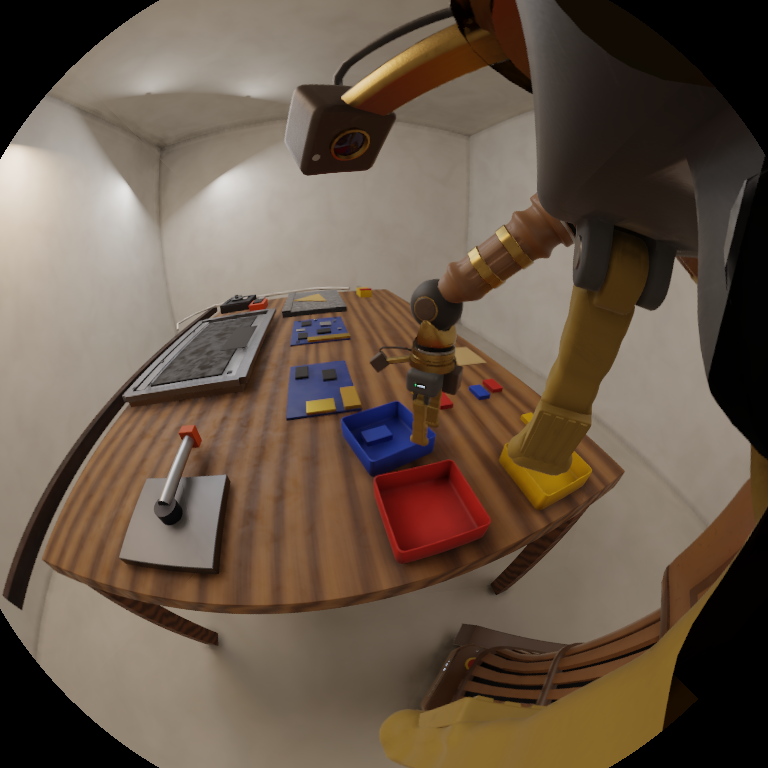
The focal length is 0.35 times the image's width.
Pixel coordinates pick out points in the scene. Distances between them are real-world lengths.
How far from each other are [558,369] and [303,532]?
402 millimetres

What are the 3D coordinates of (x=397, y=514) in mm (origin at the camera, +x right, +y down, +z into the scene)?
(21, 204, 385)

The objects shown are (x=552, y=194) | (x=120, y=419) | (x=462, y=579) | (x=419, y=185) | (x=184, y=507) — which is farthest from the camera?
(x=419, y=185)

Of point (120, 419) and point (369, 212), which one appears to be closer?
point (120, 419)

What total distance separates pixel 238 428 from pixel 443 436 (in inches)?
18.41

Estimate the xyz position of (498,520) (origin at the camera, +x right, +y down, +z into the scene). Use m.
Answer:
(0.184, 0.219, 0.366)

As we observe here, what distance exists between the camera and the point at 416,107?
182.3 centimetres

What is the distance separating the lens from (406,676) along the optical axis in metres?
0.53

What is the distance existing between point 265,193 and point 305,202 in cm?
50.7

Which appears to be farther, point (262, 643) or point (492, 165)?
point (492, 165)

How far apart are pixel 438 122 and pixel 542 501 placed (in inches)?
154.19

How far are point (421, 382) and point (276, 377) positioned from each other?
560 mm

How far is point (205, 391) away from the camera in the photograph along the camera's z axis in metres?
0.67

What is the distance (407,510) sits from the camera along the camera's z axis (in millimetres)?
392

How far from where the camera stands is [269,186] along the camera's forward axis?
2327 mm

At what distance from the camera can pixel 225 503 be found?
1.227ft

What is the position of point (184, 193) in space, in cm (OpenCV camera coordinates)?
(-239.5, -228.7, 199.7)

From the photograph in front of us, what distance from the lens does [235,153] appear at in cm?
196.4

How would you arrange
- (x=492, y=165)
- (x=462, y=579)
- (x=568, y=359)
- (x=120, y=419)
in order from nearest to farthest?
(x=568, y=359) → (x=120, y=419) → (x=462, y=579) → (x=492, y=165)

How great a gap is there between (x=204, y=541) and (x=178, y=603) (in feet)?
0.40

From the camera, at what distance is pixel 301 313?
1376 mm

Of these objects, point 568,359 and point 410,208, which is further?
point 410,208

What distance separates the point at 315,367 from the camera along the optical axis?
32.12 inches
